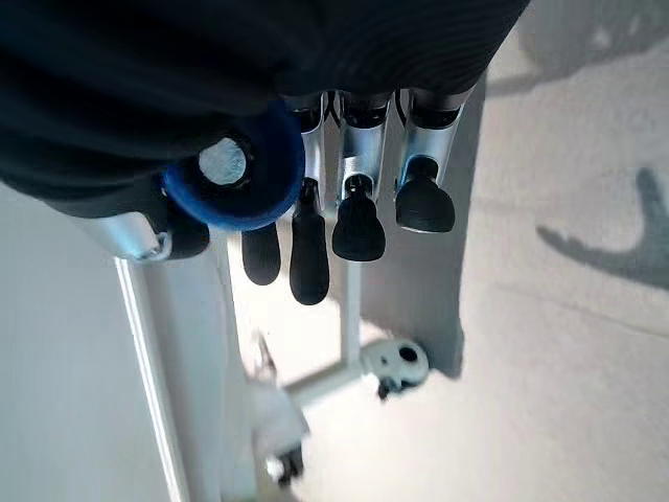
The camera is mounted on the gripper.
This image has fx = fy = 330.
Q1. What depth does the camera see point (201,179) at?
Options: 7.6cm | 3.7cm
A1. 7.6cm

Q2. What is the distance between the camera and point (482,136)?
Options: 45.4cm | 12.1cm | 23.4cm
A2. 45.4cm

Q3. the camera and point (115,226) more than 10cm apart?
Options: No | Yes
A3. No

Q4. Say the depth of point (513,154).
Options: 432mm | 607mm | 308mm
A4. 432mm

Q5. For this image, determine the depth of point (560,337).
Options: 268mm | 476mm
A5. 476mm

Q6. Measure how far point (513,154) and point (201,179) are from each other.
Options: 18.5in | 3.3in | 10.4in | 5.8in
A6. 18.5in

